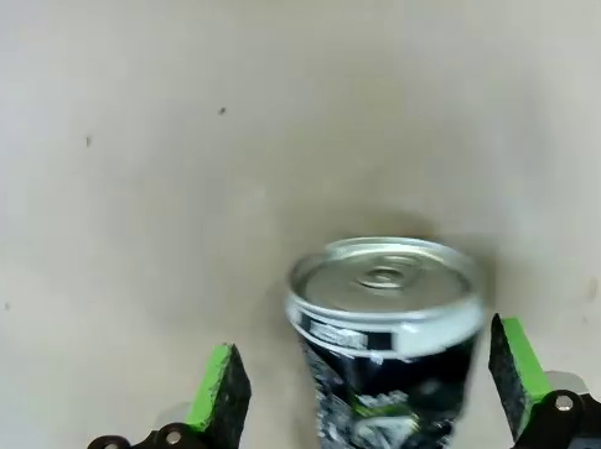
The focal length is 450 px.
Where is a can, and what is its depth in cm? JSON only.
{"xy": [384, 309], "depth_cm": 11.3}
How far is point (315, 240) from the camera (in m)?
0.15
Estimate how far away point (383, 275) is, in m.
0.13
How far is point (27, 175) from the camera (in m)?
0.14
